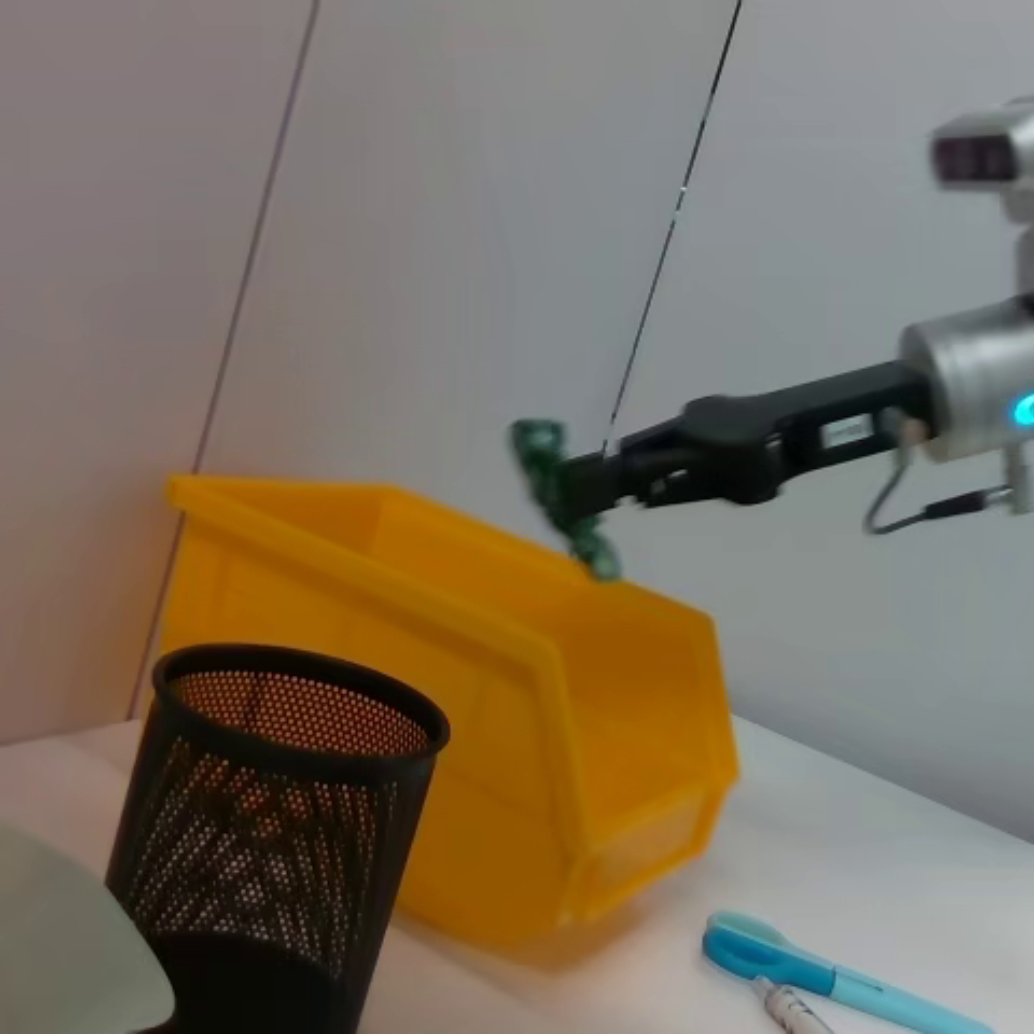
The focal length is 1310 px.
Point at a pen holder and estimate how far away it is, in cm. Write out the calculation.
Location: (281, 780)
Endpoints: (123, 815), (400, 879)
Size in pixels = sqrt((400 - 123)^2 + (879 - 815)^2) = 284 px
Actual size ≈ 7.6 cm
Depth = focal length * actual size / size in pixels = 1310 * 7.6 / 284 = 35.1 cm
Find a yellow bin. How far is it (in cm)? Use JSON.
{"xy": [533, 677], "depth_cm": 45.0}
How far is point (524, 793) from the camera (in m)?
0.456
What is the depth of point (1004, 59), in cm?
85.0
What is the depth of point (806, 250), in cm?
89.4
